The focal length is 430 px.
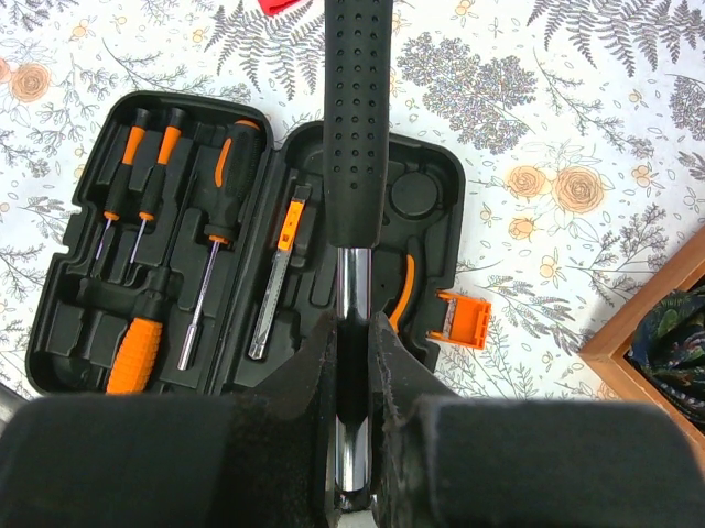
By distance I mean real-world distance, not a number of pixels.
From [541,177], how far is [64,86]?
1.412 feet

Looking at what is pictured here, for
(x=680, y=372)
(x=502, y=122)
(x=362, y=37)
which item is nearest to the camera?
(x=362, y=37)

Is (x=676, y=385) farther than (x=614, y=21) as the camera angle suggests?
No

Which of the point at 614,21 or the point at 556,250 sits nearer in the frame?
the point at 556,250

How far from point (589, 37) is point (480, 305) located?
0.25 meters

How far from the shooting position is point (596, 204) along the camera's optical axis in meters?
0.34

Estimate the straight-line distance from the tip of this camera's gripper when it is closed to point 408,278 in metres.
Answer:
0.17

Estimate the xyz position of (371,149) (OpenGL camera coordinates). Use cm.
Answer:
(0.4, 3.3, -11.7)

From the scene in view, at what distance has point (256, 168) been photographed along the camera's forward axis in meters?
0.34

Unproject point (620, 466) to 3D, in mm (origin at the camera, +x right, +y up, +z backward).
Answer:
(19, -14, -30)

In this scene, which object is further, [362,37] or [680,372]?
[680,372]

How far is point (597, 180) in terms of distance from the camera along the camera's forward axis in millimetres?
341

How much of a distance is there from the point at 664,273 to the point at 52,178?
507 millimetres

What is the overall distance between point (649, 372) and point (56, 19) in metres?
0.57

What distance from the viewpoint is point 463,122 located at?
14.07 inches

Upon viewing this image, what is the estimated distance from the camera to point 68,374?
33.3cm

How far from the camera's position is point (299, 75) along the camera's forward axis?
375mm

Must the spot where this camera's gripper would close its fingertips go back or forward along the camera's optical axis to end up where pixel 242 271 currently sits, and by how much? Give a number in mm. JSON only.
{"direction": "forward", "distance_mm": 169}

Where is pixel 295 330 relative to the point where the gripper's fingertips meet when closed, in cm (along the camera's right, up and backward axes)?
(-4.5, -2.8, -17.4)

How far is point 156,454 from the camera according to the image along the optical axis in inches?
1.36

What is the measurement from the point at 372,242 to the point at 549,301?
253 mm

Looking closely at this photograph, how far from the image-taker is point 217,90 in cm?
37.9

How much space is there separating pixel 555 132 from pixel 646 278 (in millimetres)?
135

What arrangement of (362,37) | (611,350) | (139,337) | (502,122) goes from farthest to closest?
(502,122)
(139,337)
(611,350)
(362,37)

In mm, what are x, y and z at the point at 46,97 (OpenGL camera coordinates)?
(-284, 158, -392)

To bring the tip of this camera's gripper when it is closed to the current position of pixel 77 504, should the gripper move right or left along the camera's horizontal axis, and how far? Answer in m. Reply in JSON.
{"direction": "left", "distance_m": 0.018}

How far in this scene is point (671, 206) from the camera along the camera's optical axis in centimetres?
33.4
